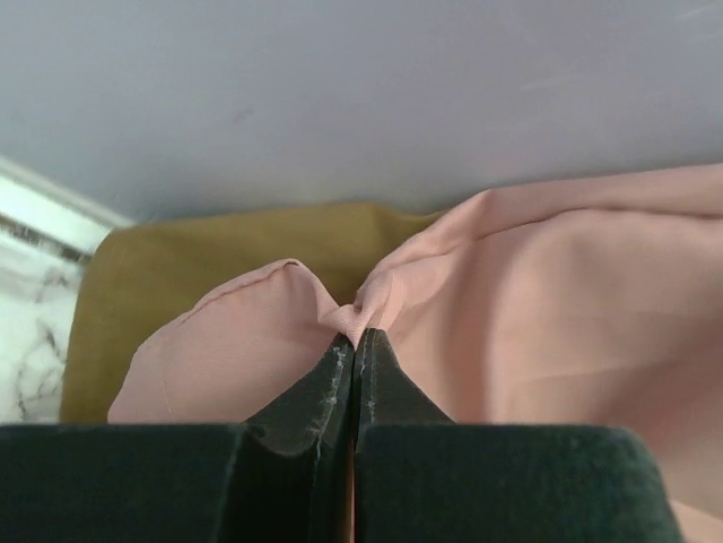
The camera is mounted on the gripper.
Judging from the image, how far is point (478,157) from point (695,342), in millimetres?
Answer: 109 mm
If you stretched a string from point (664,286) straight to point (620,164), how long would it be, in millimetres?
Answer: 51 mm
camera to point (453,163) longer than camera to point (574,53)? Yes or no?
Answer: yes
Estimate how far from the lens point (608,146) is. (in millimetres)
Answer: 182 mm
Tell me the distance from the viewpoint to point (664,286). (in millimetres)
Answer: 172 mm
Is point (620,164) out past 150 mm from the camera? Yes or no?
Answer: yes
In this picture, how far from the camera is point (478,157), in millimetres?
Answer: 202 mm
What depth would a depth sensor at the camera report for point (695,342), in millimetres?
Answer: 174 mm
